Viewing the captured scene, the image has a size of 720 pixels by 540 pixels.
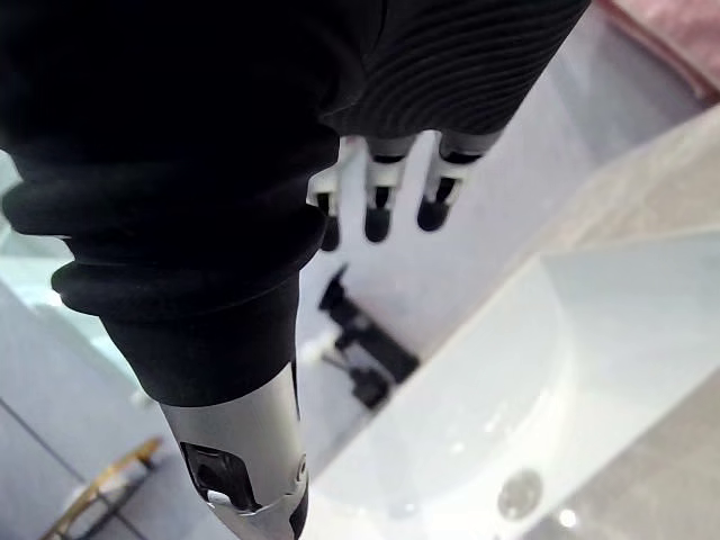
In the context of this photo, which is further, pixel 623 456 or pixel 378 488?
pixel 378 488

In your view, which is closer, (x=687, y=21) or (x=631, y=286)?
(x=631, y=286)

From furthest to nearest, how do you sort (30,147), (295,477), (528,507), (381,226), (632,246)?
(528,507) → (632,246) → (381,226) → (295,477) → (30,147)

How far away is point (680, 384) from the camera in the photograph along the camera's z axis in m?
0.209

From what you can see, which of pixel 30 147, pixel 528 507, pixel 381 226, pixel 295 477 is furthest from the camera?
pixel 528 507

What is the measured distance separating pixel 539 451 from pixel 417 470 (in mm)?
143

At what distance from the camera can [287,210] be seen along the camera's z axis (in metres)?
0.056

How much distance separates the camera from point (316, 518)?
43.2cm

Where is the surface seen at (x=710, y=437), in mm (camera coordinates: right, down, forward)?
(216, 92, 199)

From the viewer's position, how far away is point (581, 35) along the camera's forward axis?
0.478 meters

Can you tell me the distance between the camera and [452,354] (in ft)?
1.387

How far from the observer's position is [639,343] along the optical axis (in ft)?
0.829

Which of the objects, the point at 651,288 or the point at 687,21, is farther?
the point at 687,21

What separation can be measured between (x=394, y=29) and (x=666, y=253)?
9.73 inches

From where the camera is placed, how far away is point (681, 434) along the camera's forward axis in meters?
0.214

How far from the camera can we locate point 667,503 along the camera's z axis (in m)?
0.203

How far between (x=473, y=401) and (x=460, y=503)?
0.112 metres

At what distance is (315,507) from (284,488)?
448 millimetres

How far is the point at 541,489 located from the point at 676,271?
223mm

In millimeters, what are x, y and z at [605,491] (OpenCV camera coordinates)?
(184, 149, 243)

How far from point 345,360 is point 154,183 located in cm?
50.4

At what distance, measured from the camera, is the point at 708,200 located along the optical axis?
22.3 cm

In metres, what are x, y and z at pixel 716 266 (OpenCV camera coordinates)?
(0.206, -0.010, 0.188)
